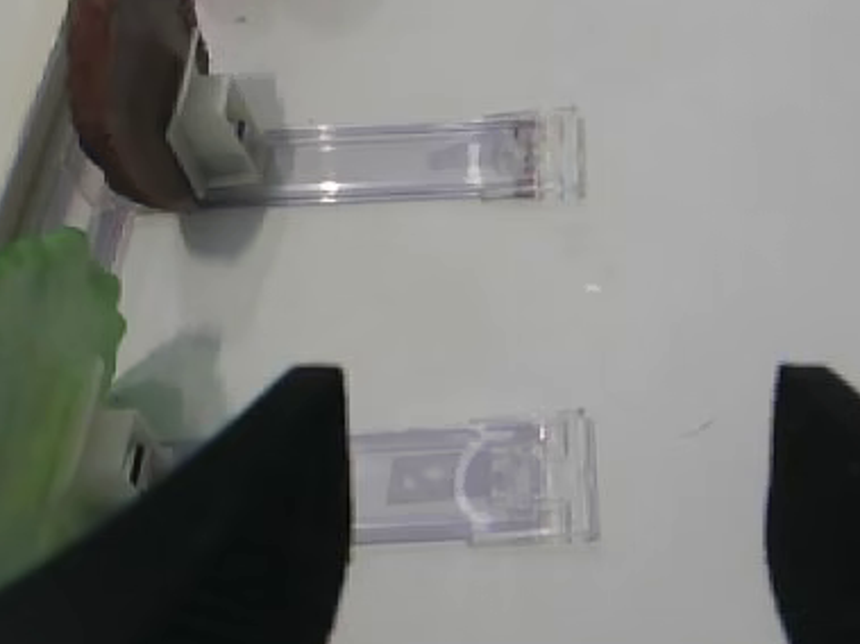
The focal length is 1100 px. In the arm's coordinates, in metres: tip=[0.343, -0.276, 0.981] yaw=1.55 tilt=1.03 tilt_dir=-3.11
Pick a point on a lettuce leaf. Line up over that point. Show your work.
Lettuce leaf: at (23, 402)
Going straight down, the gripper lands: below the image
Offset right in the image ≈ -0.142 m
Offset up in the image ≈ 0.075 m
Image right, in the arm's axes = (cos(yaw), sin(yaw)) = (cos(1.55), sin(1.55)) = (0.021, 1.000)
Image up, in the arm's axes = (-sin(yaw), cos(yaw)) = (-1.000, 0.021)
Move = offset right * image right + offset up * image up = -0.142 * (0.021, 1.000) + 0.075 * (-1.000, 0.021) = (-0.078, -0.140) m
New position = tip + move = (0.343, -0.276) + (-0.078, -0.140) = (0.265, -0.416) m
Length of the move = sqrt((-0.078)^2 + (-0.140)^2) = 0.160 m
Lined up before the move (within 0.02 m)? 0.160 >= 0.02, so no
